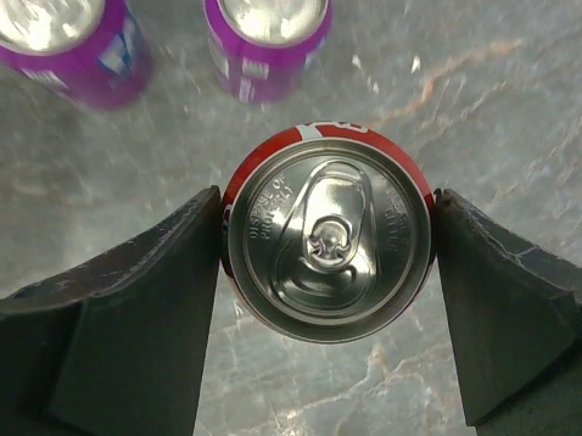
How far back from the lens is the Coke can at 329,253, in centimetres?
around 12.3 centimetres

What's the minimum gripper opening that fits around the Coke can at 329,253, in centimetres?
around 5.4 centimetres

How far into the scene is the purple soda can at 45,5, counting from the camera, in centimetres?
around 20.1 centimetres

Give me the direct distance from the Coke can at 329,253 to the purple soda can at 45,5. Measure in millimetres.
around 170 millimetres

